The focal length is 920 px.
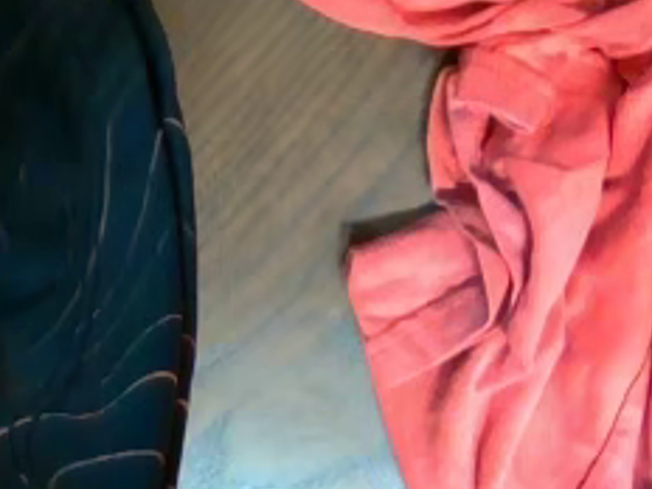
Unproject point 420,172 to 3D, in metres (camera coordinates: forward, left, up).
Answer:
(0.325, -0.030, 0.025)

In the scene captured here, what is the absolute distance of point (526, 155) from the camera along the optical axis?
302mm

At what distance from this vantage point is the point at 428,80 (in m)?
0.321

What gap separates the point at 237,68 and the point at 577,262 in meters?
0.129

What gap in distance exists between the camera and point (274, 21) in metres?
0.319

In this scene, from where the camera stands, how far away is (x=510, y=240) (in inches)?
11.91

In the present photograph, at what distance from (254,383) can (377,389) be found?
0.044 m

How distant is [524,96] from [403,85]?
0.142 feet

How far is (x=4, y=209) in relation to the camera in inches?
11.98

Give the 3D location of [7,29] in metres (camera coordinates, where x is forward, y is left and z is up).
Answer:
(0.305, 0.111, 0.076)

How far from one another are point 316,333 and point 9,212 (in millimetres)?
117

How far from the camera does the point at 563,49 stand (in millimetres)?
299

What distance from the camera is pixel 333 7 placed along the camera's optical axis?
29.3cm

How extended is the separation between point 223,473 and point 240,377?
0.120ft

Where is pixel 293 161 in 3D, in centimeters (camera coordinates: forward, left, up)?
(32.5, 1.2, 2.9)

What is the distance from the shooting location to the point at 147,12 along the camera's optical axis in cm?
31.2

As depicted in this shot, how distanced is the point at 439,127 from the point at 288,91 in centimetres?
5.2

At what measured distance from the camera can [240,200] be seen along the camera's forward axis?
32.6 centimetres
